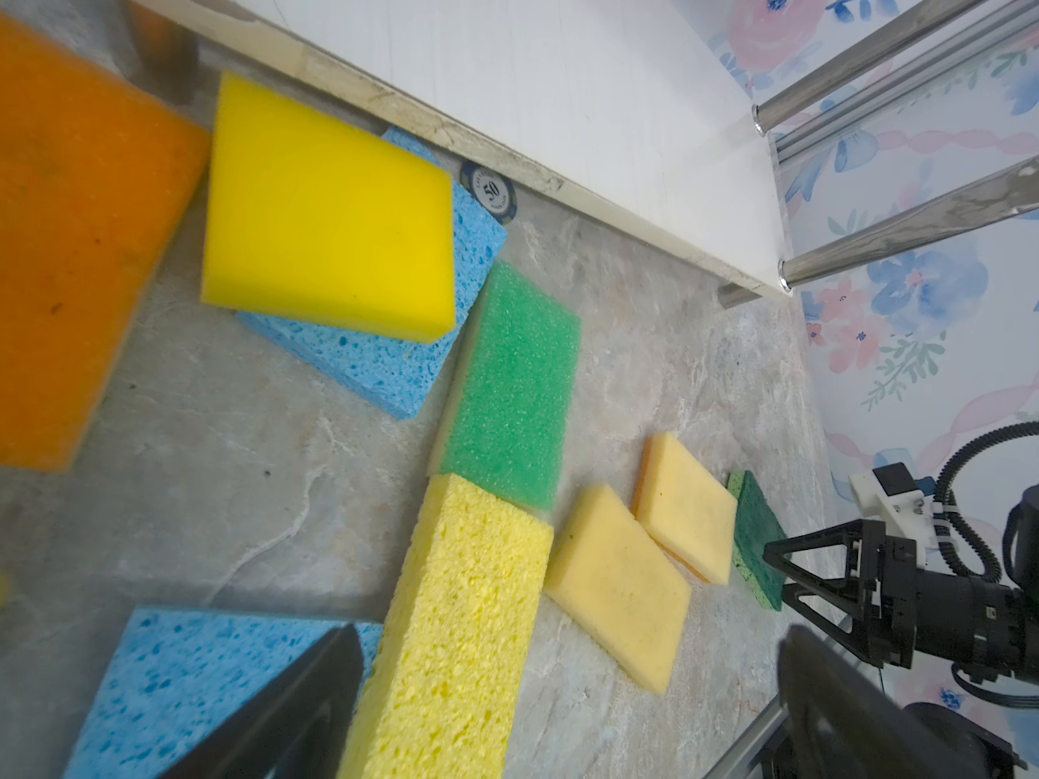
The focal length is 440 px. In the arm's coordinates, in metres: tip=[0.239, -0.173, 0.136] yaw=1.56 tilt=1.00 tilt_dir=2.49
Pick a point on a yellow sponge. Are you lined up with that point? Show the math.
Yellow sponge: at (433, 720)
Where the gripper would land if it went straight down: (355, 595)
Gap right in the picture ≈ 0.026 m
Gap up in the picture ≈ -0.044 m
Picture right, in the arm's axes = (cos(yaw), sin(yaw)) = (cos(1.56), sin(1.56)) = (0.011, 1.000)
Picture up, in the arm's axes = (-sin(yaw), cos(yaw)) = (-1.000, 0.011)
Move = gap right * picture right + gap up * picture up = 0.026 * (0.011, 1.000) + (-0.044) * (-1.000, 0.011) = (0.044, 0.026) m
New position = tip + move = (0.239, -0.173) + (0.044, 0.026) = (0.283, -0.147) m
Distance to move = sqrt(0.044^2 + 0.026^2) = 0.051 m
Lined up (within 0.02 m)? 0.051 >= 0.02, so no
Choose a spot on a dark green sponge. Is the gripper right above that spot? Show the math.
Dark green sponge: at (758, 528)
Where the gripper would land if it went straight down: (355, 595)
Gap right in the picture ≈ 0.360 m
Gap up in the picture ≈ 0.026 m
Picture right, in the arm's axes = (cos(yaw), sin(yaw)) = (cos(1.56), sin(1.56)) = (0.011, 1.000)
Picture up, in the arm's axes = (-sin(yaw), cos(yaw)) = (-1.000, 0.011)
Move = gap right * picture right + gap up * picture up = 0.360 * (0.011, 1.000) + 0.026 * (-1.000, 0.011) = (-0.022, 0.360) m
New position = tip + move = (0.239, -0.173) + (-0.022, 0.360) = (0.217, 0.187) m
Distance to move = sqrt((-0.022)^2 + 0.360^2) = 0.361 m
Lined up (within 0.02 m)? 0.361 >= 0.02, so no
